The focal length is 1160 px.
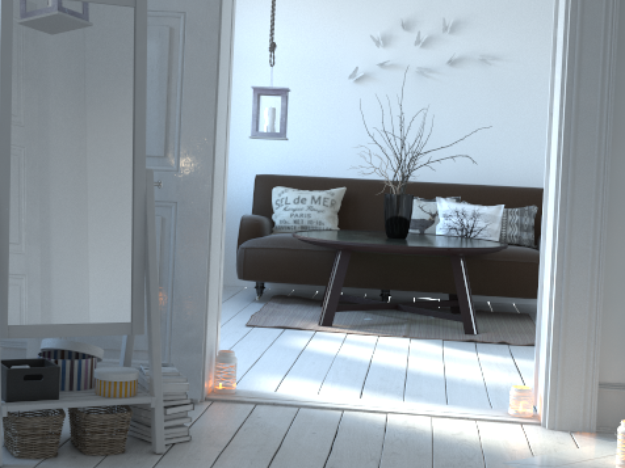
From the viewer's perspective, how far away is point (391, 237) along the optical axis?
23.2ft

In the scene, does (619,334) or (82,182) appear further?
(619,334)

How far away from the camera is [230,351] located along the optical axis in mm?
4664

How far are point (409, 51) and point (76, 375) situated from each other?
16.8 feet

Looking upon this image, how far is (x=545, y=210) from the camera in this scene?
462cm

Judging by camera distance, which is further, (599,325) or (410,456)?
(599,325)

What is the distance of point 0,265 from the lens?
140 inches

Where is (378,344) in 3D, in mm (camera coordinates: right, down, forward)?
(347, 579, 6174)

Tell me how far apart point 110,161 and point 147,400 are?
2.54 ft

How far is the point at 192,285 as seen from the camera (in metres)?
4.41

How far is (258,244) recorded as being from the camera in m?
7.57

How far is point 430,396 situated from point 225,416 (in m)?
0.98

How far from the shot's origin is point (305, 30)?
838cm

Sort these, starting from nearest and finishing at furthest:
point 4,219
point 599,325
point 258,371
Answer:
1. point 4,219
2. point 599,325
3. point 258,371

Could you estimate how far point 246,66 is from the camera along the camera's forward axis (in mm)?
8437

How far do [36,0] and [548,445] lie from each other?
2.29 m

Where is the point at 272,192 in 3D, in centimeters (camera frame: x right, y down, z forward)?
(-28, -30, 815)

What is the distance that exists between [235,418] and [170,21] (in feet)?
4.92

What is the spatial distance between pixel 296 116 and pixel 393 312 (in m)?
1.78

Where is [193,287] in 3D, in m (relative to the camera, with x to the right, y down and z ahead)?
(-0.45, 0.20, 4.41)

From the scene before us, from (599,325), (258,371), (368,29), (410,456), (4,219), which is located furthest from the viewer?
(368,29)

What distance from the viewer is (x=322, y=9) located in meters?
8.36

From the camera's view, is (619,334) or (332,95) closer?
(619,334)
